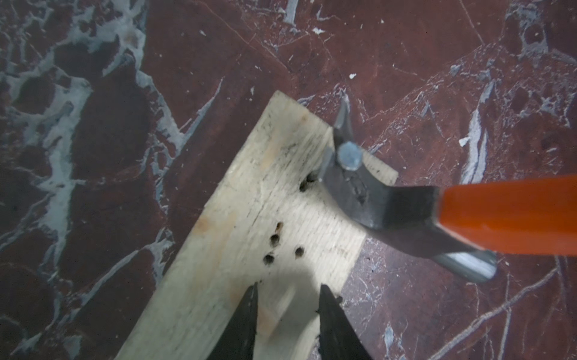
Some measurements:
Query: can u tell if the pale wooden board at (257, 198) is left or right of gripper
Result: left
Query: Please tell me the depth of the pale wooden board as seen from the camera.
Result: ~10.1 cm
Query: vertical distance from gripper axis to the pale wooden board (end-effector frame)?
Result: 3.4 cm up
